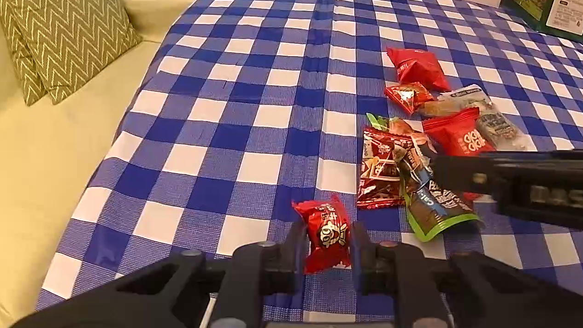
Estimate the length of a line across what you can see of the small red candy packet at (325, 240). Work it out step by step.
Physical size ≈ 3.2 cm
Edges: (318, 200), (330, 267)
Size in pixels = √((330 − 318)² + (267 − 200)²) = 68 px
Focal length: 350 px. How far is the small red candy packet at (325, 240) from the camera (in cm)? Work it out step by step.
Distance from the camera = focal length × physical size ÷ size in pixels = 350 × 3.2 ÷ 68 = 16.5 cm
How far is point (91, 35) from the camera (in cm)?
81.6
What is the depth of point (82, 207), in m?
0.190
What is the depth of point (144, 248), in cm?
18.1
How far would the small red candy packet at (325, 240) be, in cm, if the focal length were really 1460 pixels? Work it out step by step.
Distance from the camera = focal length × physical size ÷ size in pixels = 1460 × 3.2 ÷ 68 = 68.7 cm
